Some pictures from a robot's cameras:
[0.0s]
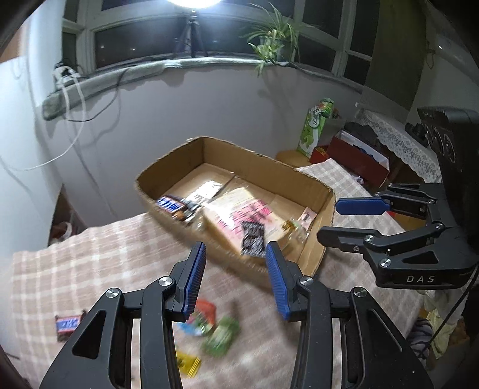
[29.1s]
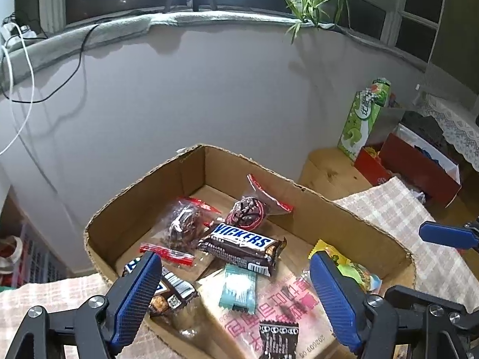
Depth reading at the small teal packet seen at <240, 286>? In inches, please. About 6.0 inches from the camera.
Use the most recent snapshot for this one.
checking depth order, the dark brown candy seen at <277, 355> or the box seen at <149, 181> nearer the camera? The dark brown candy is in front.
